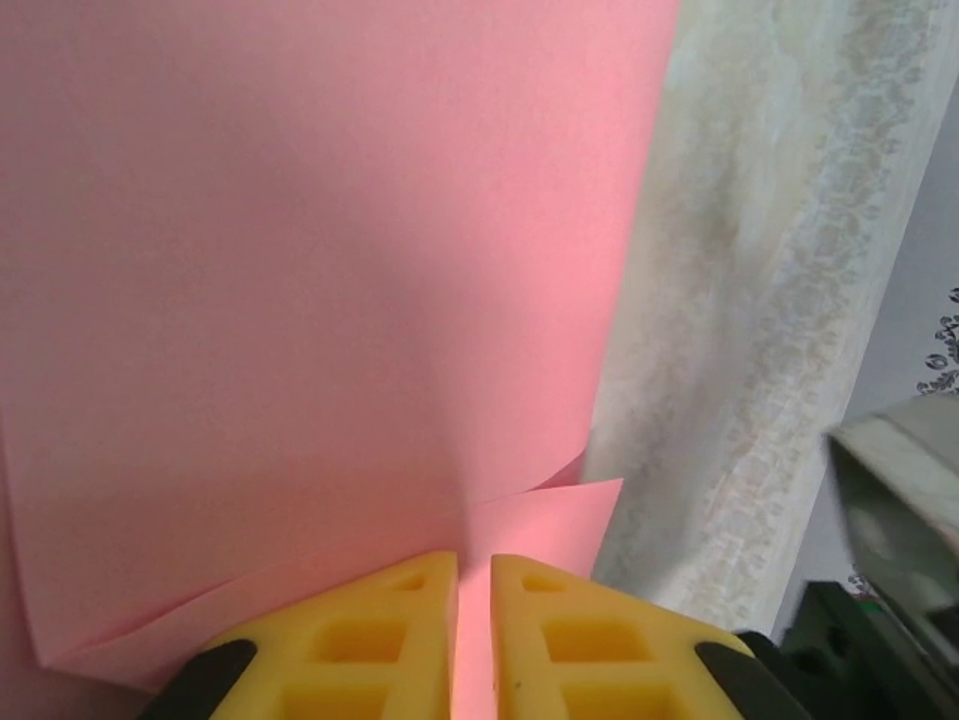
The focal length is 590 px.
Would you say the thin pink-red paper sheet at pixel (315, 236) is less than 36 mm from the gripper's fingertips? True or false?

False.

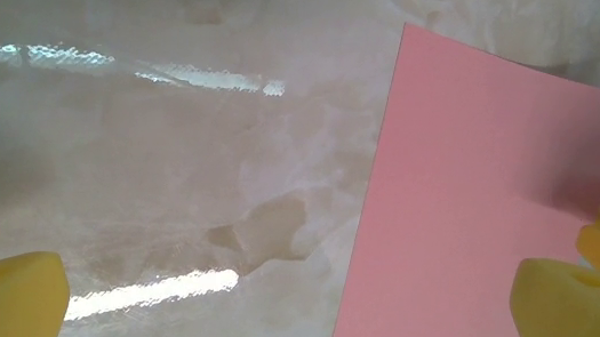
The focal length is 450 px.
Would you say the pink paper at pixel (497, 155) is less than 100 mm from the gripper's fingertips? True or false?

False.

